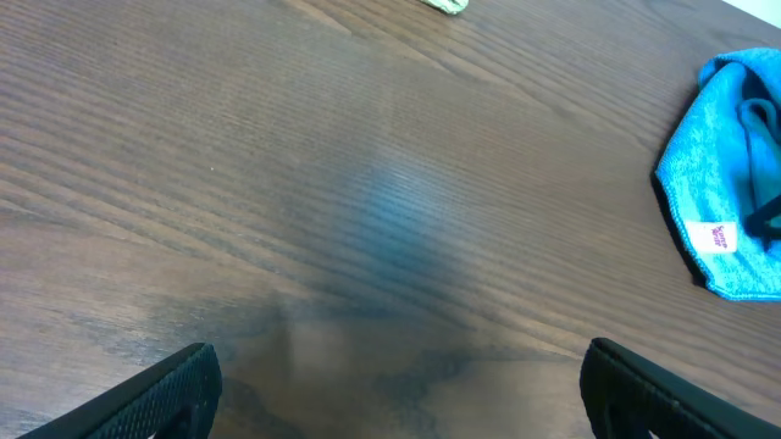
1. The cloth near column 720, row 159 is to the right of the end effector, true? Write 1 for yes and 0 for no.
1
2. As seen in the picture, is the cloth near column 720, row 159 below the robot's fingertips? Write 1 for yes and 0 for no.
0
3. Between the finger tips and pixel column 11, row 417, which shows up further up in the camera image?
the finger tips
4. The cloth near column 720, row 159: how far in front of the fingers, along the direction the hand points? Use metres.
0.211 m
